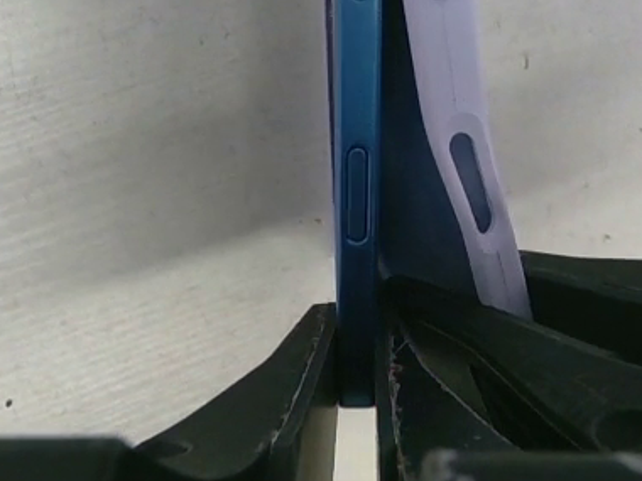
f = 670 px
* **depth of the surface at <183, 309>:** 194 mm
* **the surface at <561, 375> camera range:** 98 mm
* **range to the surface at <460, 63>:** 111 mm
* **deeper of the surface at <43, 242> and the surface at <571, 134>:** the surface at <571, 134>
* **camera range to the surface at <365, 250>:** 127 mm
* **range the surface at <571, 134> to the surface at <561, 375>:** 137 mm
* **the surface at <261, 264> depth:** 196 mm
